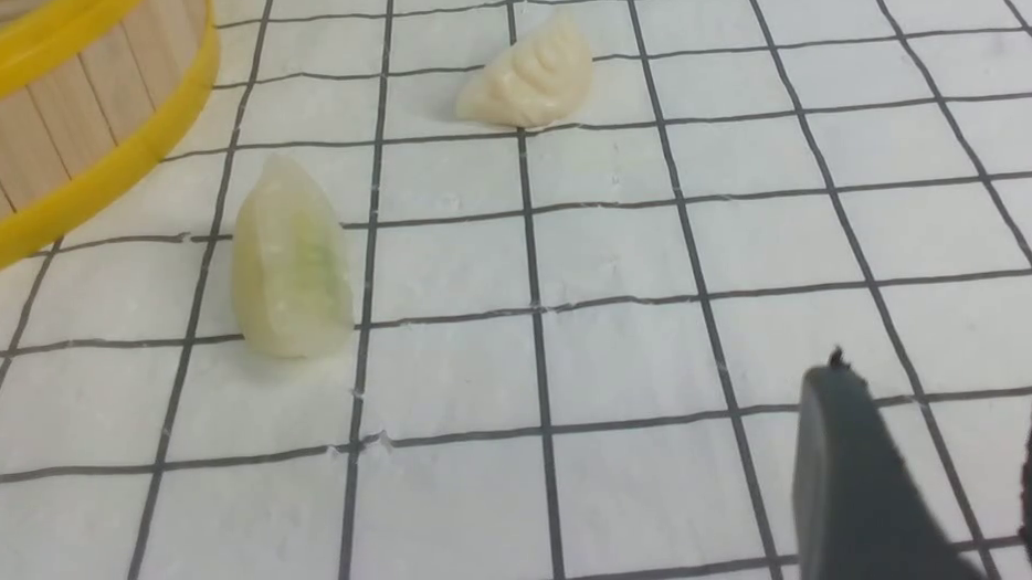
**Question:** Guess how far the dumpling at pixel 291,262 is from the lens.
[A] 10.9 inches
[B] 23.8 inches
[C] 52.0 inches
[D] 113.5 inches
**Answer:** A

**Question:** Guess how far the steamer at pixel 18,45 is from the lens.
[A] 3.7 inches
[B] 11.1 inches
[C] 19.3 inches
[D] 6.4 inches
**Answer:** B

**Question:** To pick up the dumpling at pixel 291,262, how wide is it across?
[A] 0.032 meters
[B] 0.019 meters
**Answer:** A

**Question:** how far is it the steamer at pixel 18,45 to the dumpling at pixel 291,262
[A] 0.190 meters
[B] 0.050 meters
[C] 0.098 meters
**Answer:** C

